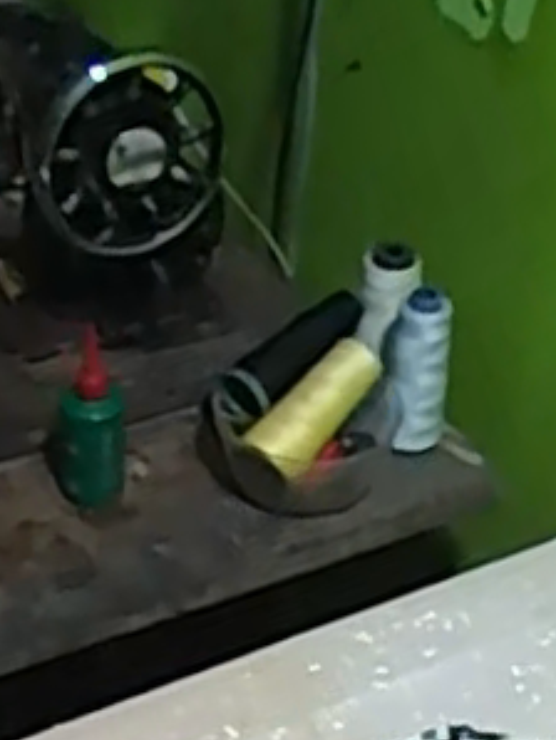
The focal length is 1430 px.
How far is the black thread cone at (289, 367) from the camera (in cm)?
96.3
